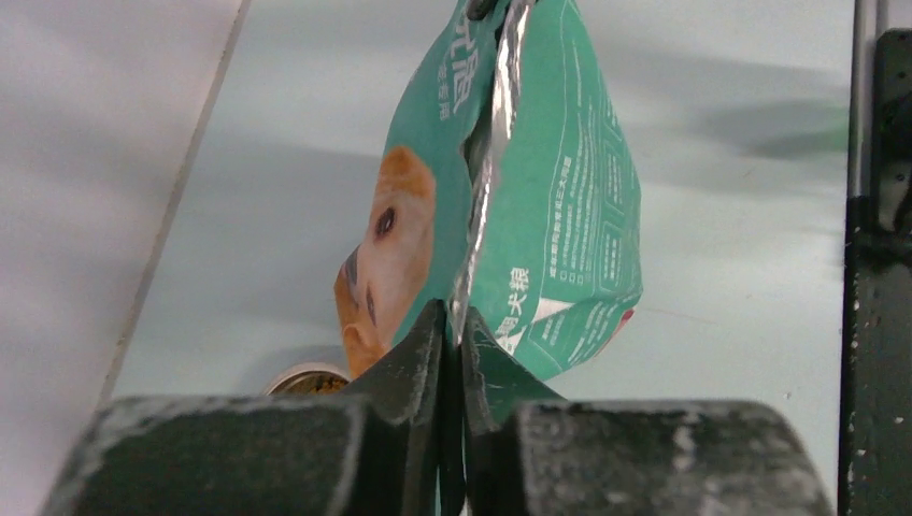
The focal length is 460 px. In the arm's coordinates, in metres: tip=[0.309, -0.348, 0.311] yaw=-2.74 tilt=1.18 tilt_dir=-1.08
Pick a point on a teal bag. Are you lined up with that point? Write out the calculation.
Teal bag: pixel (501, 233)
Spot straight below the gripper: (527, 366)
Gap right in the picture ≈ 0.016 m (measured in the arm's xy plane; from this camera angle, the point appears left of the landing spot)
Gap up in the picture ≈ 0.029 m
Picture right, in the arm's axes = (cos(yaw), sin(yaw)) = (cos(-2.74), sin(-2.74)) = (-0.920, -0.391)
Picture up, in the arm's axes = (-sin(yaw), cos(yaw)) = (0.391, -0.920)
Move = gap right * picture right + gap up * picture up = 0.016 * (-0.920, -0.391) + 0.029 * (0.391, -0.920) = (-0.003, -0.033) m
Target = tip + move = (0.309, -0.348) + (-0.003, -0.033) = (0.306, -0.381) m
Distance to move = sqrt((-0.003)^2 + (-0.033)^2) = 0.033 m
Lined up (within 0.02 m)? 0.033 >= 0.02, so no
